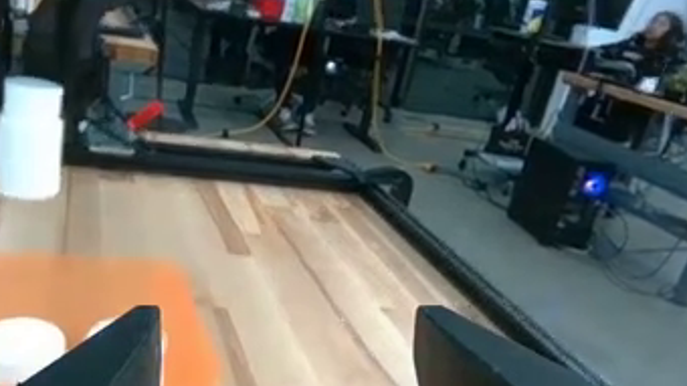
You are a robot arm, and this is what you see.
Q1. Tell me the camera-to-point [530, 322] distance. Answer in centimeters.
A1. 55

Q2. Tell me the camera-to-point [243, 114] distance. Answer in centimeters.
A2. 409

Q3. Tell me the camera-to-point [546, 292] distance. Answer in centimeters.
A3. 307

